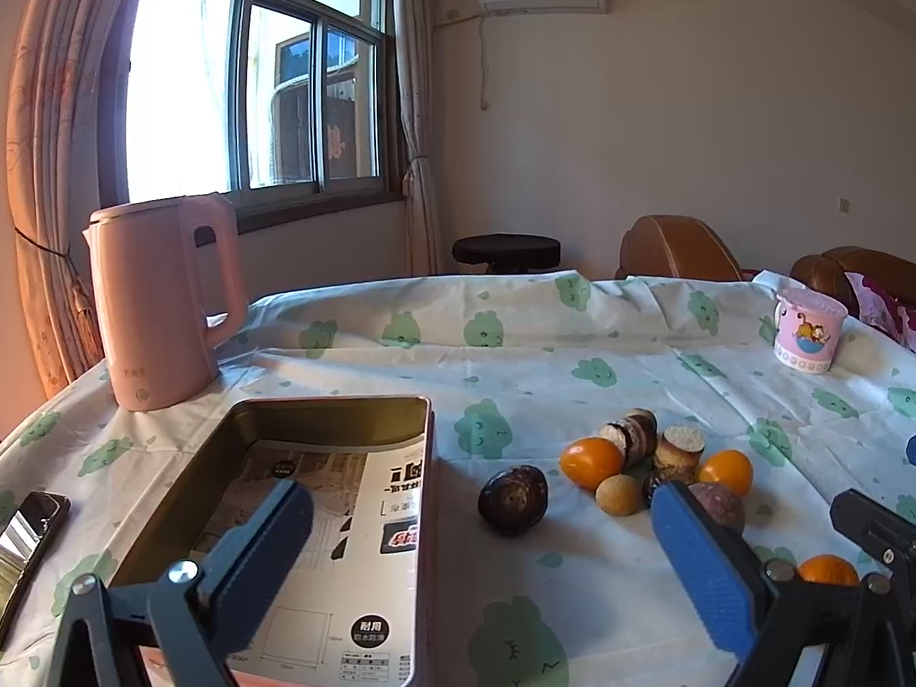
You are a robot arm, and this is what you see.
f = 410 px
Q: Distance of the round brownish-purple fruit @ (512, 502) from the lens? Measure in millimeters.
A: 218 mm
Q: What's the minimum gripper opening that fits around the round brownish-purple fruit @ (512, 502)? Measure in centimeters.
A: 4.0 cm
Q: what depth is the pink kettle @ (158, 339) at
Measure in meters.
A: 0.323 m
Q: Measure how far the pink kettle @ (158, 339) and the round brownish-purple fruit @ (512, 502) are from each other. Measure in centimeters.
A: 37.6 cm
